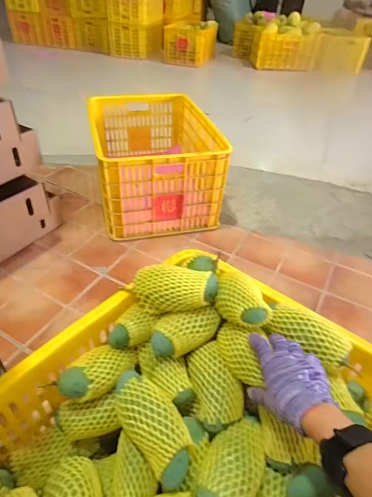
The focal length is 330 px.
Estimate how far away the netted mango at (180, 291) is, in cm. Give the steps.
Edge pixels: (132, 289), (217, 289)
Actual span ≈ 13.7 cm
Span in the image = 217 - 132 = 85 px
Depth = focal length * actual span / span in the image = 330 * 13.7 / 85 = 53.2 cm
